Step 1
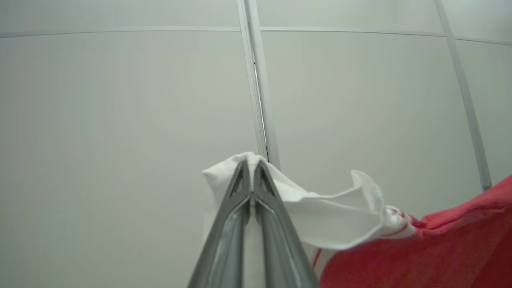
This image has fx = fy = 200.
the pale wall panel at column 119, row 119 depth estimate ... 62.7 cm.
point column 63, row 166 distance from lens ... 58.1 cm.
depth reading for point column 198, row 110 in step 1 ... 68.1 cm.
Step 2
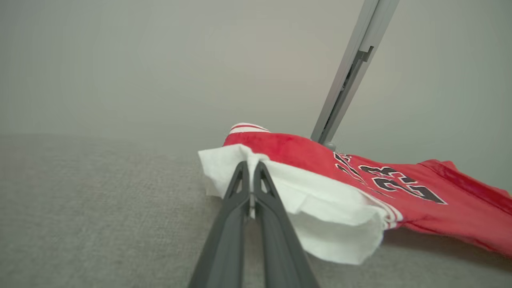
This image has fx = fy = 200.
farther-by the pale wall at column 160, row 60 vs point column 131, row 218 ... 32.8 cm.
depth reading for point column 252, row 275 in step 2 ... 13.1 cm.
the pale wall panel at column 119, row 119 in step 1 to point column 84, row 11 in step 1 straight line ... 41.5 cm.
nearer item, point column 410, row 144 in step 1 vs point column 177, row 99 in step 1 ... Point column 177, row 99 in step 1.
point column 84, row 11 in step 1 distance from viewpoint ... 63.6 cm.
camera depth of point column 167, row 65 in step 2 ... 48.3 cm.
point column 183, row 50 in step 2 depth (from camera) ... 46.6 cm.
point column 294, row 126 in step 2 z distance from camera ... 59.1 cm.
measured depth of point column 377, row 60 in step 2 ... 48.1 cm.
